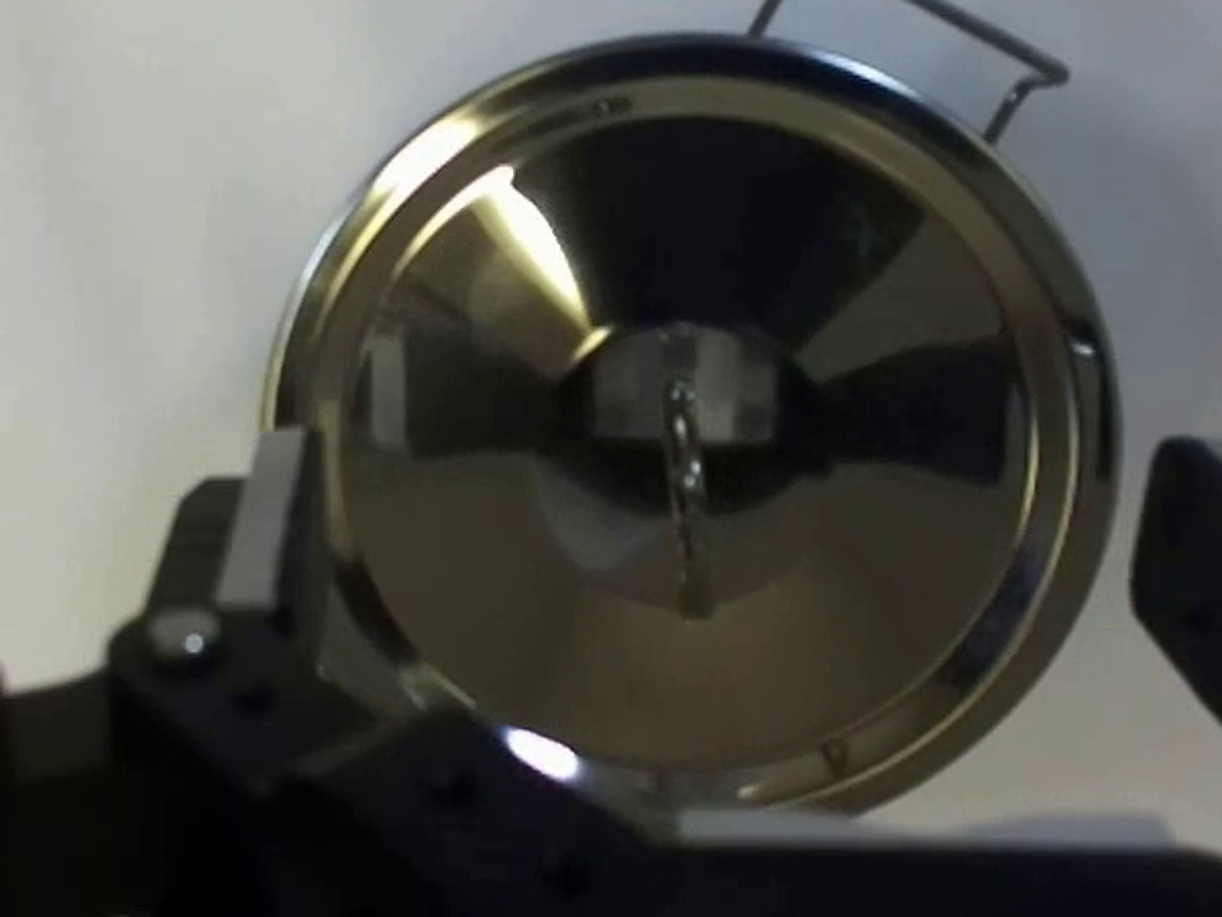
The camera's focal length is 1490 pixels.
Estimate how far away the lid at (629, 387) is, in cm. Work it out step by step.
Physical span ≈ 9.7 cm
Opposite edges: (312, 260), (1091, 572)
Span in pixels = √((1091 − 312)² + (572 − 260)²) = 839 px
Distance = focal length × physical span ÷ span in pixels = 1490 × 9.7 ÷ 839 = 17.2 cm
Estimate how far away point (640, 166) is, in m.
0.17
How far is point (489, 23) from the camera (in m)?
0.20
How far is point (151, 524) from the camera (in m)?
0.23
